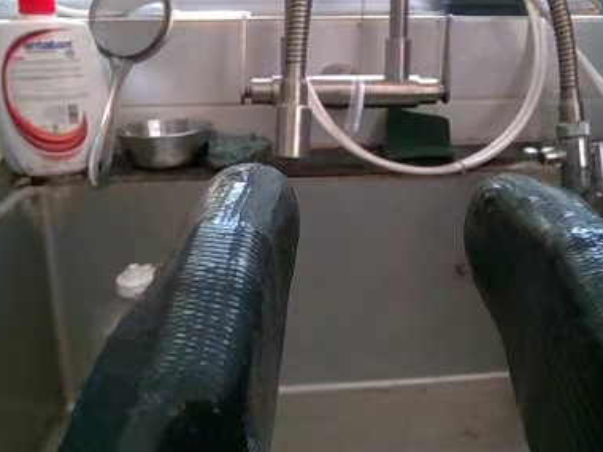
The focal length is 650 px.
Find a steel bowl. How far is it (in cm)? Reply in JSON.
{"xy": [156, 145], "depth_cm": 55.1}
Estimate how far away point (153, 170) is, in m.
0.558
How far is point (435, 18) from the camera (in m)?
0.592
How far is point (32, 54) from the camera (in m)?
0.521
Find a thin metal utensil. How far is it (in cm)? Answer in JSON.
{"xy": [132, 10], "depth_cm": 57.1}
